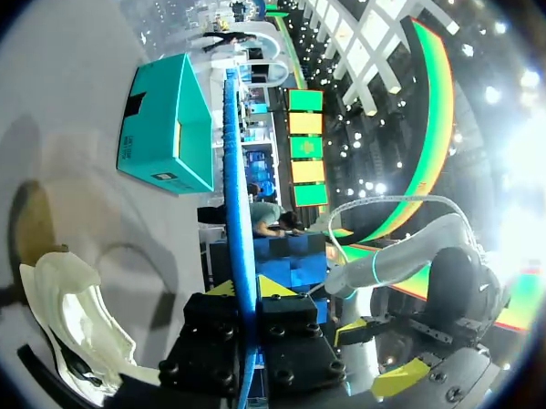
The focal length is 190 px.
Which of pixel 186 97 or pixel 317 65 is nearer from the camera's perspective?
pixel 186 97

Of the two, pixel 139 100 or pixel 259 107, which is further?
pixel 259 107

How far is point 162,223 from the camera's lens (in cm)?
51.6

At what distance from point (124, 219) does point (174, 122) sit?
229mm

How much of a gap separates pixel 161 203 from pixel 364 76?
6300mm

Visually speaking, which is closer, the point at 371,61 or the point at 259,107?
the point at 371,61

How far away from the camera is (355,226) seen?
19.854 feet

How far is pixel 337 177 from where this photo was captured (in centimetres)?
695.5

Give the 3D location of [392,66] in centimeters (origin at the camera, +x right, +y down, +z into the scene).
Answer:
(337.8, -374.2, 350.0)

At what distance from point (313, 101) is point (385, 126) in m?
3.118

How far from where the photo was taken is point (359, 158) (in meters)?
5.913

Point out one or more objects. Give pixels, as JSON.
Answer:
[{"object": "insole", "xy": [234, 198]}]

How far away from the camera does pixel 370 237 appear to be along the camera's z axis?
16.877 ft

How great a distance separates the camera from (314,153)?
692.5cm

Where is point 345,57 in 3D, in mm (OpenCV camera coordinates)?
(2533, -4840, 4689)

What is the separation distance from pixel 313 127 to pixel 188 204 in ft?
22.841

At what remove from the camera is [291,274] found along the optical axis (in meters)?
2.192

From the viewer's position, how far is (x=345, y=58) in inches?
185.69
